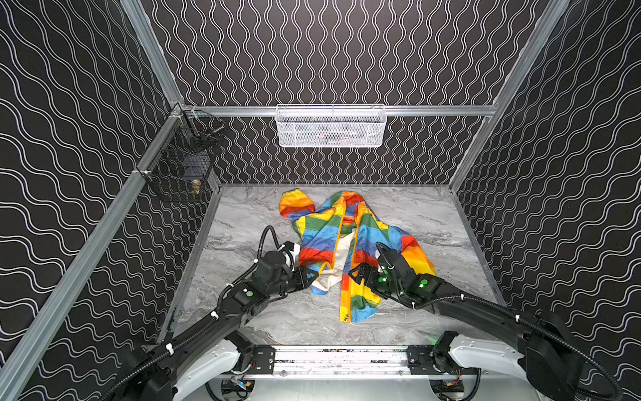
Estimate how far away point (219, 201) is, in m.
1.170
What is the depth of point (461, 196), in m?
1.206
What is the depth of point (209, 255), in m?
0.989
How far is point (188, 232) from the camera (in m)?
1.025
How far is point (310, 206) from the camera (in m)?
1.110
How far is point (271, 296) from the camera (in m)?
0.695
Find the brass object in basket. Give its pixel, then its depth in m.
(196, 182), 0.827 m
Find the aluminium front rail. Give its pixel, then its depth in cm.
(312, 363), 76.3 cm
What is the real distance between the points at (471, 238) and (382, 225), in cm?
40.8
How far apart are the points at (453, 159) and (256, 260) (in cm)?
100.5
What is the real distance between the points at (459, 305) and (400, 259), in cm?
16.1
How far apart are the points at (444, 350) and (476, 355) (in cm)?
9.0
